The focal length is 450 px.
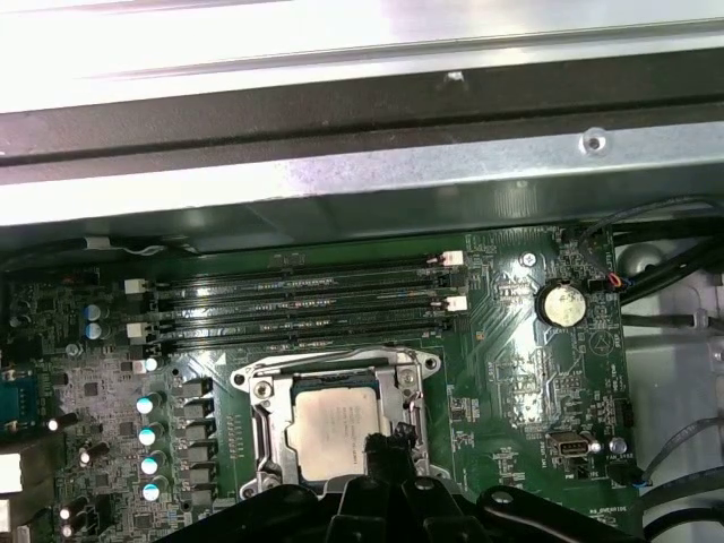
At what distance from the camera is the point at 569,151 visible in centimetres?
7.4

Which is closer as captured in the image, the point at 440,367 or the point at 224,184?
the point at 224,184

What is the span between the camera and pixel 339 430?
216 mm

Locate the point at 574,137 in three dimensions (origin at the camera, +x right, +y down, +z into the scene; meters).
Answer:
(0.035, -0.023, 0.074)

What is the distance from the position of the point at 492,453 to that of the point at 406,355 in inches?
2.57

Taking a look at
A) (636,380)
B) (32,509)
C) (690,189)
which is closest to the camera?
(690,189)

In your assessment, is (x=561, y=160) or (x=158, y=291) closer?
(x=561, y=160)

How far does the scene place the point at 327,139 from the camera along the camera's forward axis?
2.91 inches

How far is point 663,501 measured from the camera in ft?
0.623

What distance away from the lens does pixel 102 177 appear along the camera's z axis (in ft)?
0.243

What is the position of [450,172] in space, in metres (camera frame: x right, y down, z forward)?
(0.015, -0.017, 0.074)

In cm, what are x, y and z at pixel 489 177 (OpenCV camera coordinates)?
(2.1, -1.7, 7.4)

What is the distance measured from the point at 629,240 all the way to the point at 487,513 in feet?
0.630

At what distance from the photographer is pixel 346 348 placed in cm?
22.2

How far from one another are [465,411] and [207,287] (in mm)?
143

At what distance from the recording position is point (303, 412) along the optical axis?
8.53 inches

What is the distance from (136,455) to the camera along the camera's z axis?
0.735ft

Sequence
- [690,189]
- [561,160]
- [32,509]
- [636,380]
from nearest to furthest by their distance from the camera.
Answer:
[561,160] < [690,189] < [32,509] < [636,380]

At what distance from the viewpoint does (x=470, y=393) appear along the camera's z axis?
0.223 metres

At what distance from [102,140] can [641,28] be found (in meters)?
0.133

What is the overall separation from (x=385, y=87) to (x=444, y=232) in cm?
14.7

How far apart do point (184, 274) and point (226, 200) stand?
0.544 feet

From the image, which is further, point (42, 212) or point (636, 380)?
point (636, 380)
